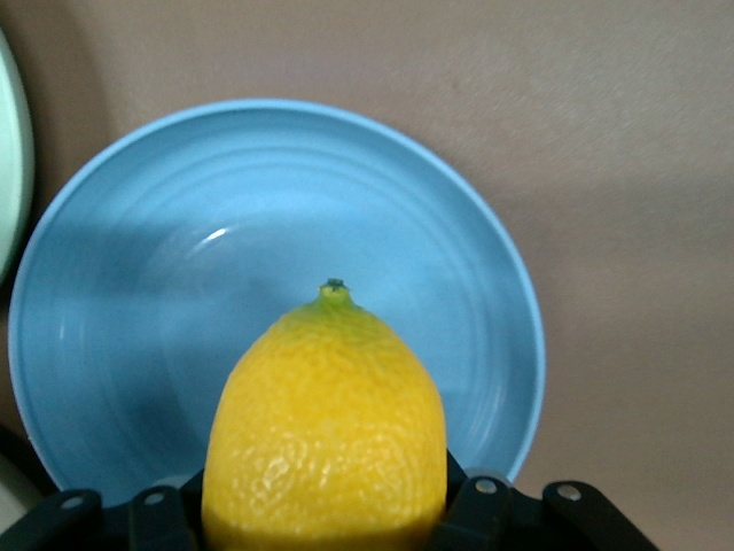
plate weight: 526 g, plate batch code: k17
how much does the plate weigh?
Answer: 526 g
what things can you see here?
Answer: there's a yellow lemon held in a black gripper, a blue plate, and parts of a pale green and a whitish object at the left edge, all over a brownish surface.
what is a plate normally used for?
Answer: it's used for serving or holding food.
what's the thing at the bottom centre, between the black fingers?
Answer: a lemon
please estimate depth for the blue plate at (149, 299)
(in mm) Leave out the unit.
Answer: 173
